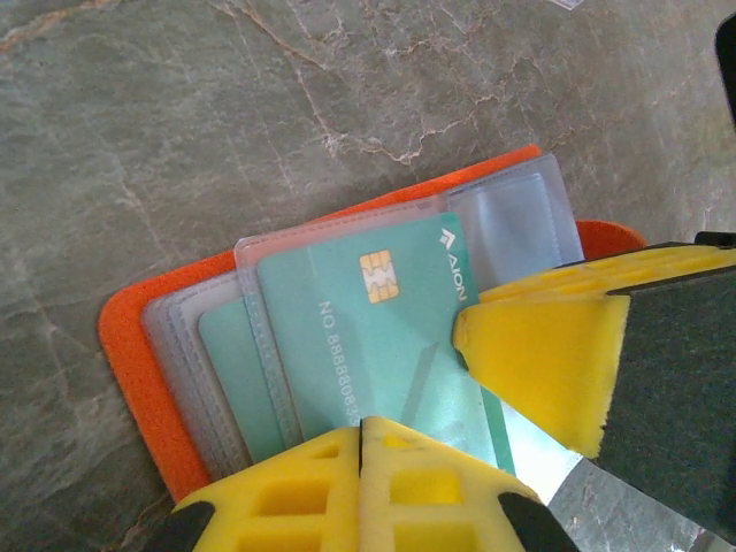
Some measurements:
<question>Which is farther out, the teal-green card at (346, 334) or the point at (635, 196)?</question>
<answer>the point at (635, 196)</answer>
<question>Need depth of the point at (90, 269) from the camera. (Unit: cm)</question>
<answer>7.9 cm</answer>
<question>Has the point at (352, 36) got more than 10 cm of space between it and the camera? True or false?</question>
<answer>true</answer>
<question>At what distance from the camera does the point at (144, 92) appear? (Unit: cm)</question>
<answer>8.8 cm</answer>
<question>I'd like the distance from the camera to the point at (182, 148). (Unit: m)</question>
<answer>0.091 m</answer>
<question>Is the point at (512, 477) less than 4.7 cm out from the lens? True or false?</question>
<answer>false</answer>
